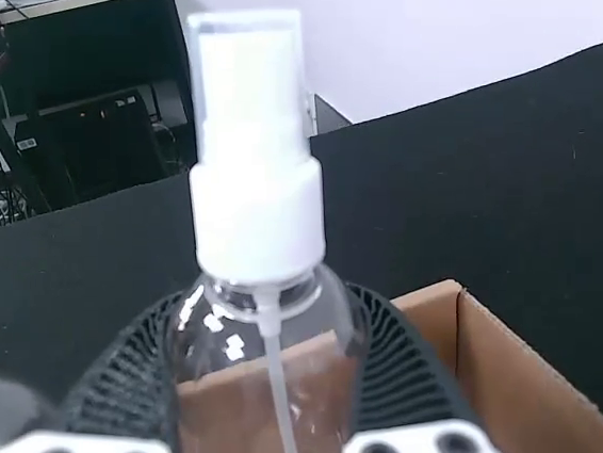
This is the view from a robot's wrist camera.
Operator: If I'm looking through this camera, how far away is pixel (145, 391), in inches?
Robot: about 3.5 inches
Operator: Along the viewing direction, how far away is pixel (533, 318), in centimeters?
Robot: about 20.2 centimeters
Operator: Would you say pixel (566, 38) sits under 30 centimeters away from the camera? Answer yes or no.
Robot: no
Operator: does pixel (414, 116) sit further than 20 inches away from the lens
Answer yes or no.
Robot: no
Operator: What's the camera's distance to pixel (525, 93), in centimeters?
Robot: about 32.3 centimeters
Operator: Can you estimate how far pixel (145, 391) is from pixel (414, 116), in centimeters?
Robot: about 27.2 centimeters
